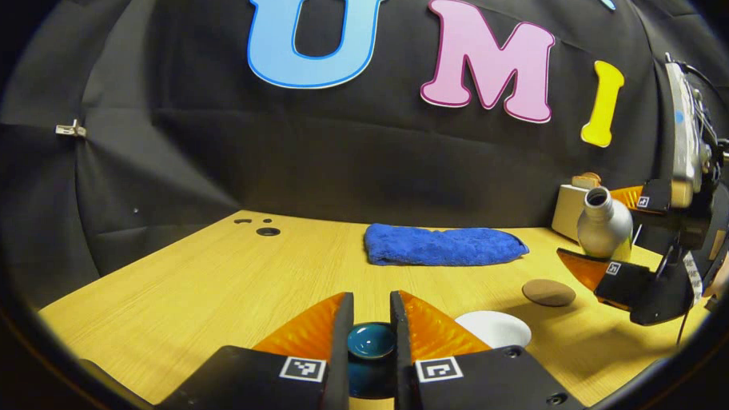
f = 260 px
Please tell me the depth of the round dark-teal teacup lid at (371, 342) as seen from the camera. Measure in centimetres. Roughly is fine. 10
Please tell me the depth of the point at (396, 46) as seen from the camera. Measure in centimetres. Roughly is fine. 44
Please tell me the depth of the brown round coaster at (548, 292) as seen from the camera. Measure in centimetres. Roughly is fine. 31
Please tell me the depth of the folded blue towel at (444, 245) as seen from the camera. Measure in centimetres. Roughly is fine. 47
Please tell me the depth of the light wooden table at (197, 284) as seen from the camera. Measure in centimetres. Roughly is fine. 27
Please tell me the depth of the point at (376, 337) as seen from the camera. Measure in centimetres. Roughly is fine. 11
